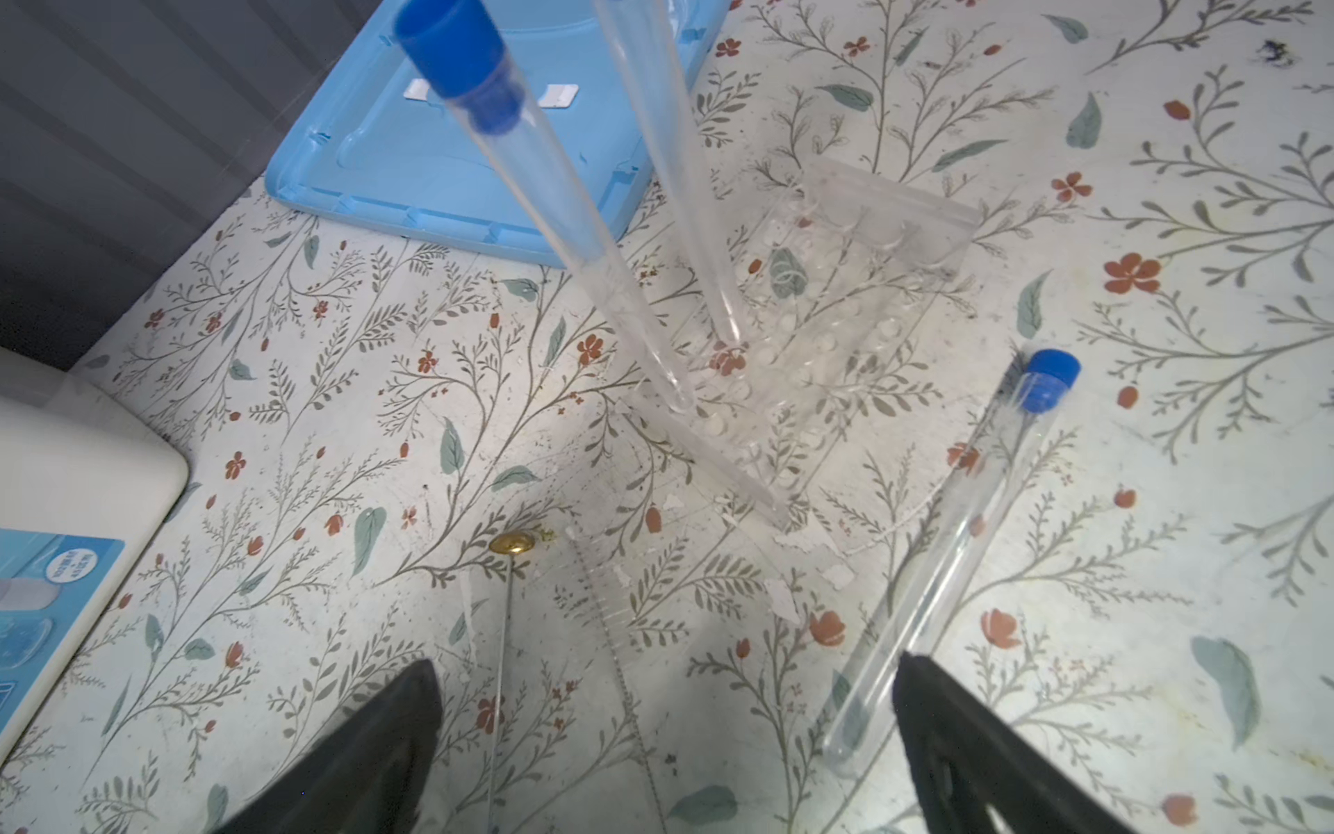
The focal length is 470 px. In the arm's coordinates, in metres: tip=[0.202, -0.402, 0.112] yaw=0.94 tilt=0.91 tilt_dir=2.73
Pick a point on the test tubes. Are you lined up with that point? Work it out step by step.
Test tubes: pixel (935, 570)
Spot straight below the gripper: (730, 664)
Offset right in the image: about 0.077 m
Offset up in the image: about 0.029 m
Image right, in the arm's axes = (cos(yaw), sin(yaw)) = (cos(0.94), sin(0.94)) = (0.590, 0.808)
Image up, in the arm's axes = (-sin(yaw), cos(yaw)) = (-0.808, 0.590)
Move = offset right * image right + offset up * image up = 0.077 * (0.590, 0.808) + 0.029 * (-0.808, 0.590) = (0.022, 0.079) m
Goal = tip + move = (0.202, -0.402) + (0.022, 0.079) = (0.224, -0.323) m
Length of the move = sqrt(0.022^2 + 0.079^2) = 0.082 m
Lined up (within 0.02 m)? 0.082 >= 0.02, so no
